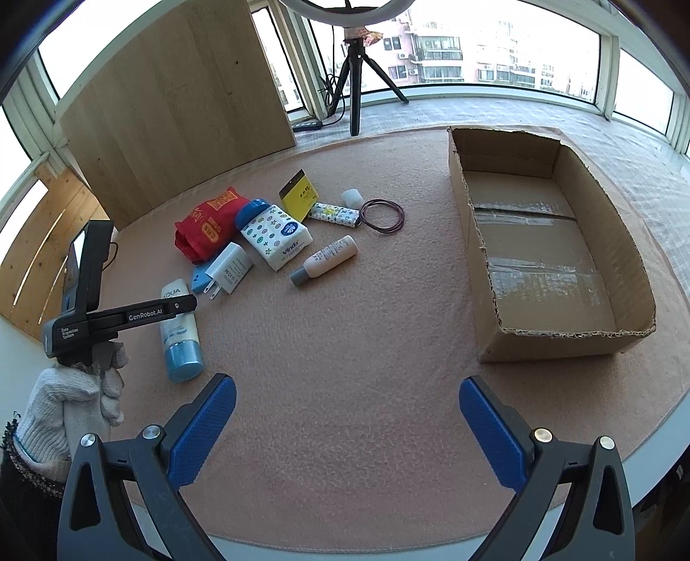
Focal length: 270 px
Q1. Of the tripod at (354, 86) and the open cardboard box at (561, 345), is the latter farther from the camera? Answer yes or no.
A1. No.

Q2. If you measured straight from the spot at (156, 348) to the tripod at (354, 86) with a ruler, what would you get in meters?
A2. Roughly 0.513 metres.

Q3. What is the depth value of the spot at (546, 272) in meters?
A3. Roughly 0.203 metres.

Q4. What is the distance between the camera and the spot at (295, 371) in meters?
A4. Roughly 0.220 metres.

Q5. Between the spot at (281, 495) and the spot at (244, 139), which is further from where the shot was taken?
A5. The spot at (244, 139).

